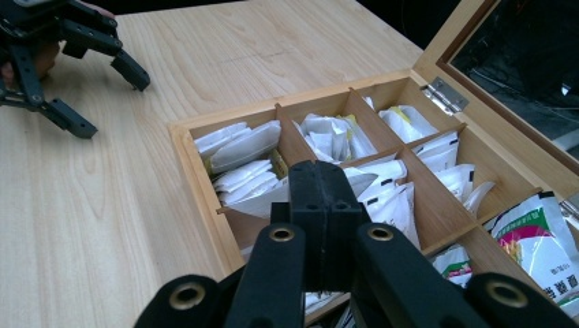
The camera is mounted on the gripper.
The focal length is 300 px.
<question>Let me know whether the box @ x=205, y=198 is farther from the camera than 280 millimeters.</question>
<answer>No</answer>
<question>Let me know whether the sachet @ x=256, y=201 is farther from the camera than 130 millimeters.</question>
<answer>Yes</answer>
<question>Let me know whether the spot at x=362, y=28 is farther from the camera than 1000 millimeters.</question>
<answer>No</answer>
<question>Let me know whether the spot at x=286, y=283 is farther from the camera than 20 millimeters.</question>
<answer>Yes</answer>
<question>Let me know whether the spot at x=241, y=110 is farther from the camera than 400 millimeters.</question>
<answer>No</answer>
